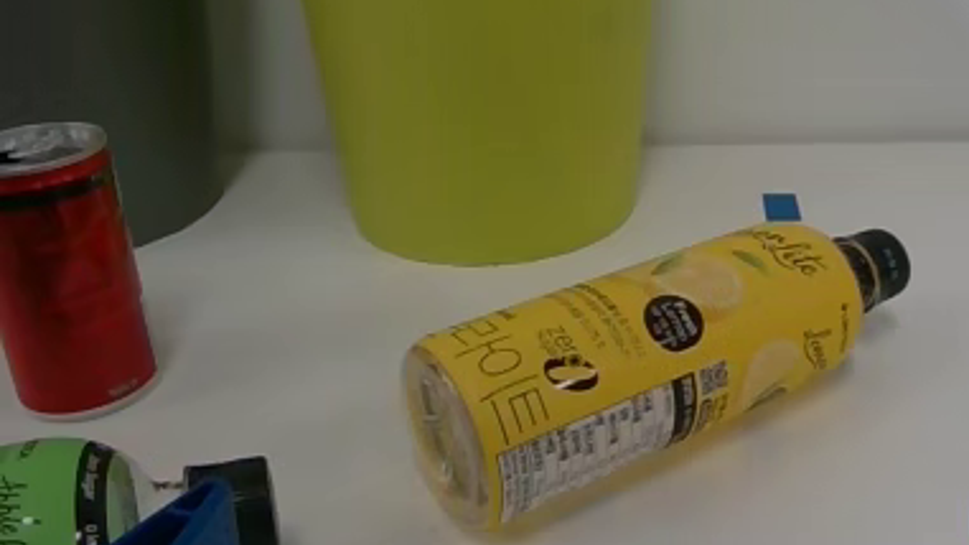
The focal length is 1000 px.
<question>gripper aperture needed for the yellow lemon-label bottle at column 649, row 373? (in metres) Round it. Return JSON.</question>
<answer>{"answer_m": 0.06}</answer>
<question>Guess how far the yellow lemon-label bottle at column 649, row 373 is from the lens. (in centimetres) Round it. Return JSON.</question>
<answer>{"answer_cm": 32}</answer>
